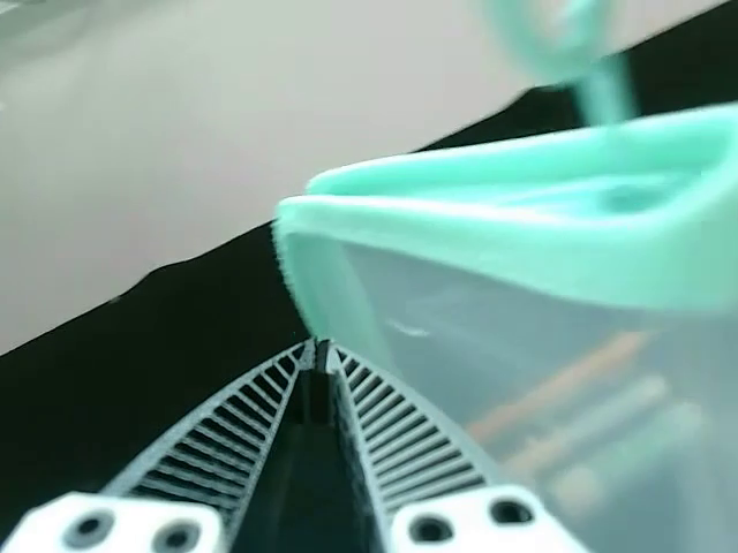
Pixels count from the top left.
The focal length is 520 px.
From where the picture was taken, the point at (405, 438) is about 10cm away.
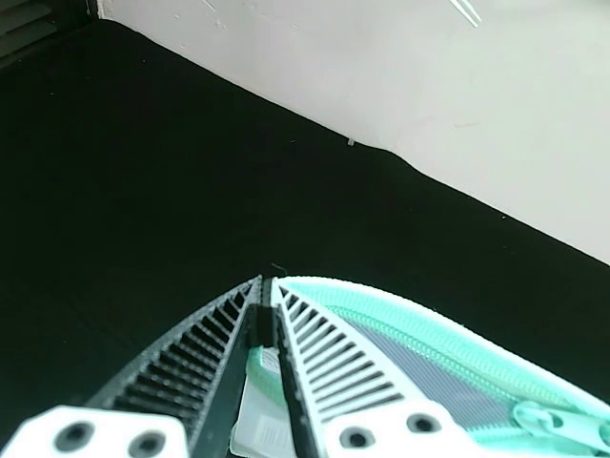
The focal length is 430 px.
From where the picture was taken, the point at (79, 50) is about 51cm away.
